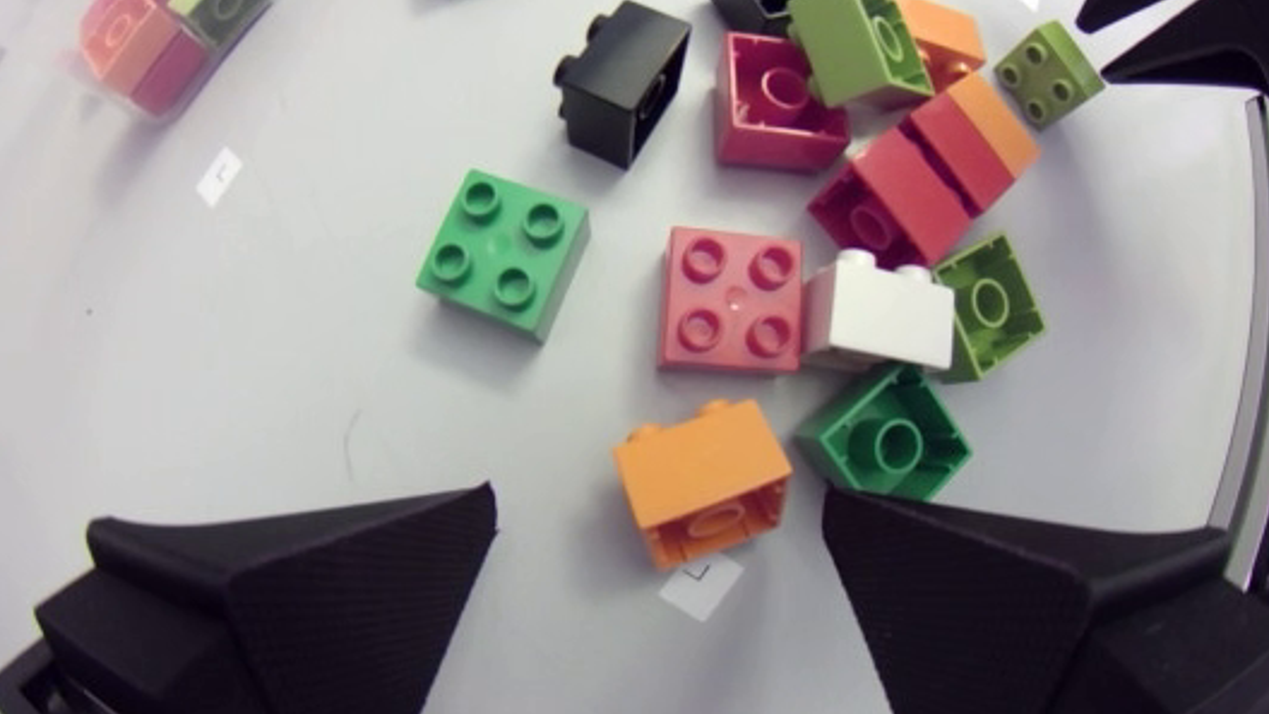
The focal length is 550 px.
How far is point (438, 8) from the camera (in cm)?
14.4
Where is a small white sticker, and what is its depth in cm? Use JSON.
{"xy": [219, 174], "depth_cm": 13.2}
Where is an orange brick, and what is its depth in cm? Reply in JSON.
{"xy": [705, 482], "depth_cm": 10.2}
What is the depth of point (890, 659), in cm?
7.7
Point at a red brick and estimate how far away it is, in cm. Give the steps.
Location: (734, 296)
Edges: (664, 297), (803, 306)
Span in the image = √((803 − 664)² + (306 − 297)²) = 139 px
Actual span ≈ 3.2 cm
Depth = focal length × actual span / span in the image = 550 × 3.2 / 139 = 12.7 cm
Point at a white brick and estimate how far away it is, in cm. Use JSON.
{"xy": [885, 316], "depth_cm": 11.2}
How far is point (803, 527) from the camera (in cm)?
13.7
